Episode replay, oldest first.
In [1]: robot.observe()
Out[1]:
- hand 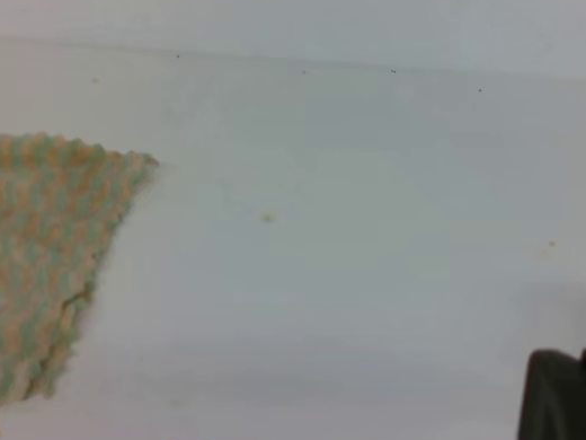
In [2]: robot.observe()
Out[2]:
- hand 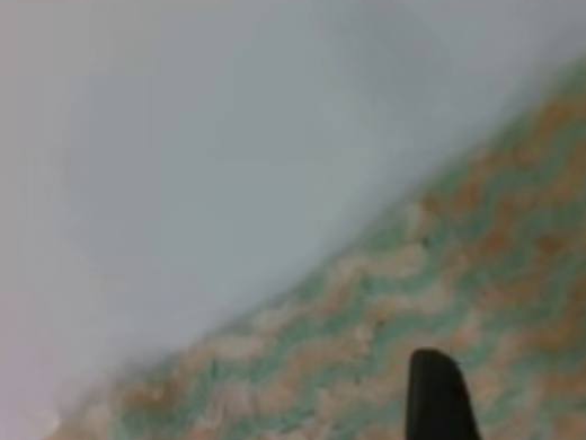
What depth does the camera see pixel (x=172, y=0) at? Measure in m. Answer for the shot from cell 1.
0.444 meters
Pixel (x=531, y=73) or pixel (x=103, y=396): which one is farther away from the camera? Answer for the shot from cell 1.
pixel (x=531, y=73)
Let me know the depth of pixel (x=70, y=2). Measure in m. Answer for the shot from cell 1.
0.446 meters
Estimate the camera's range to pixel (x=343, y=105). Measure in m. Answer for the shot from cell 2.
0.252 meters
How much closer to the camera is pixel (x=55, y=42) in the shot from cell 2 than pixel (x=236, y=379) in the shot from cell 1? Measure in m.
0.041 meters
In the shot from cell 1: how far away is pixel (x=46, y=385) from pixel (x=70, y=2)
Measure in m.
0.318 meters
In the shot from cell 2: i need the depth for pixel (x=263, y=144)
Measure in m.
0.249 meters
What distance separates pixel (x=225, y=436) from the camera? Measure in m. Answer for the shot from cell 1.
0.256 meters
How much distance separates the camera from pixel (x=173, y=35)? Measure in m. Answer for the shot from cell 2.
0.241 meters
